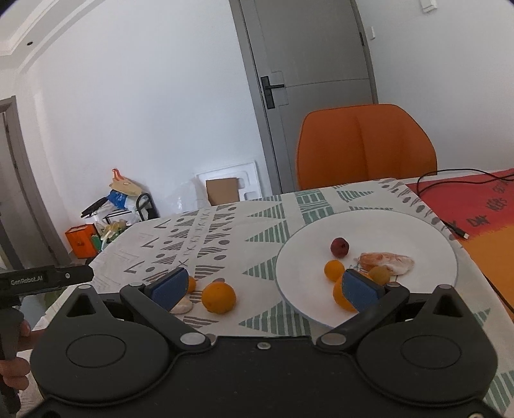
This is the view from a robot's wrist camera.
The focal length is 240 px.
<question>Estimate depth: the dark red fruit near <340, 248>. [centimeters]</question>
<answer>28.5 centimeters</answer>
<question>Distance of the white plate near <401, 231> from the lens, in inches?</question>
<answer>10.8 inches</answer>
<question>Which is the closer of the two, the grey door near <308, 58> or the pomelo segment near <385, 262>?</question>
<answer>the pomelo segment</answer>
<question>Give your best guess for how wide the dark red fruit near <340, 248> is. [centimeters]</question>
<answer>2.4 centimeters</answer>
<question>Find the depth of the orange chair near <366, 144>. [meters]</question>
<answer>0.709 meters</answer>
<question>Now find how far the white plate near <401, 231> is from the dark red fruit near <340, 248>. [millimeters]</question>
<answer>87 millimeters</answer>
